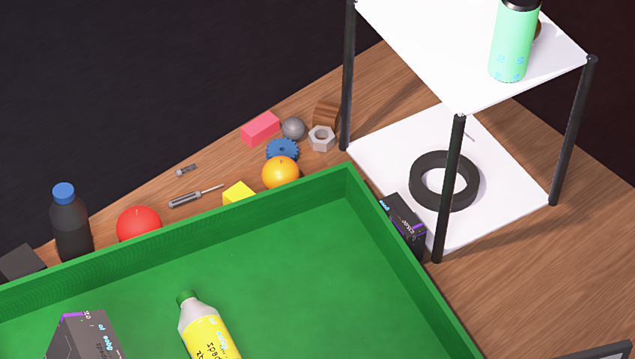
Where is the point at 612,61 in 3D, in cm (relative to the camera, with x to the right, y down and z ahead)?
(75.3, -30.1, 296.6)

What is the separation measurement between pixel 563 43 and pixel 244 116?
130.2cm

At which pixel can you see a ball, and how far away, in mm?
(293, 128), 1879 mm

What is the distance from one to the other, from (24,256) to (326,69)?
4.538 ft

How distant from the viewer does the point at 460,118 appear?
4.984 feet

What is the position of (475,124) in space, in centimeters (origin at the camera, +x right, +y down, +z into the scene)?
(26.3, -9.2, 193.5)

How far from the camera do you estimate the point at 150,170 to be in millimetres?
2693

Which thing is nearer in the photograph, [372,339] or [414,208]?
[372,339]

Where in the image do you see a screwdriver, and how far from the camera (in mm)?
[188,197], 1807 mm

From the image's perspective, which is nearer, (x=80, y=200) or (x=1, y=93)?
(x=80, y=200)

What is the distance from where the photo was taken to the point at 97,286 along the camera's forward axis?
1.704 meters

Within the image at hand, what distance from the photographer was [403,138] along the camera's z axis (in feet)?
6.267

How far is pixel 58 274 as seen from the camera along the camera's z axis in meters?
1.643

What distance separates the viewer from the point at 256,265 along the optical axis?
68.42 inches

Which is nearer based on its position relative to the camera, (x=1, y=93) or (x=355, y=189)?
(x=355, y=189)

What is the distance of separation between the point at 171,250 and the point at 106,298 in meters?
0.117

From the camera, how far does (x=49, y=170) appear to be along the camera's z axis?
8.808 feet

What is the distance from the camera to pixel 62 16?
119.41 inches

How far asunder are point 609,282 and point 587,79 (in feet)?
1.054
